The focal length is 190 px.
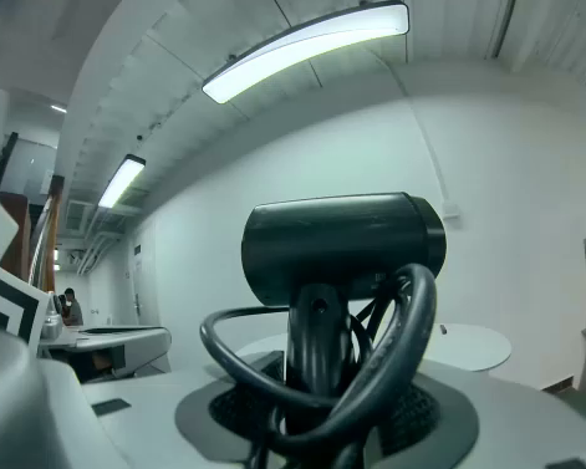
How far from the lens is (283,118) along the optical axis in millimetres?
1431

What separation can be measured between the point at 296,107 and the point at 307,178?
0.666 metres

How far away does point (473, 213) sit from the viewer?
750mm

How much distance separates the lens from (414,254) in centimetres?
9.2

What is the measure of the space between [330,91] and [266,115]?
563mm

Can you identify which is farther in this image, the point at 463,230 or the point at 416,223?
the point at 463,230

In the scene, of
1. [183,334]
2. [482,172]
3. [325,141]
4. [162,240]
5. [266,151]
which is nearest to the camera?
[482,172]

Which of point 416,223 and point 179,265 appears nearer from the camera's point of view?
point 416,223

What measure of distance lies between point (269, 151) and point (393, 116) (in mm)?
927

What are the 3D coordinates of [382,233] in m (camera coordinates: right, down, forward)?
(0.050, -0.001, 0.097)

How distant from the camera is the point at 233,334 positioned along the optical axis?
53.23 inches

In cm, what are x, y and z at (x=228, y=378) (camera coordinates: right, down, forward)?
(-2.9, 5.9, 6.4)

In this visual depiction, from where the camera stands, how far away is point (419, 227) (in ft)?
0.305

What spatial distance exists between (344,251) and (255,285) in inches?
2.23

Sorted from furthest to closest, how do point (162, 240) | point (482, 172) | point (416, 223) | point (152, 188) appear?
point (152, 188) > point (162, 240) > point (482, 172) > point (416, 223)

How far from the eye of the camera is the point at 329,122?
1236 mm

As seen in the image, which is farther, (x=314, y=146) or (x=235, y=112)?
(x=235, y=112)

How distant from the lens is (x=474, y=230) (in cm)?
73.6

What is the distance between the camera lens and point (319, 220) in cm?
10.7

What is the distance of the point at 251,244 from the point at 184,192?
2.162 metres

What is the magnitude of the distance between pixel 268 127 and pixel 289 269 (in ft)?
5.466

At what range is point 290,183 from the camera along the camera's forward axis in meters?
1.300

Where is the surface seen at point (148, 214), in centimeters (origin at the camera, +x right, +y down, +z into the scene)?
(-195.3, -30.2, 229.4)
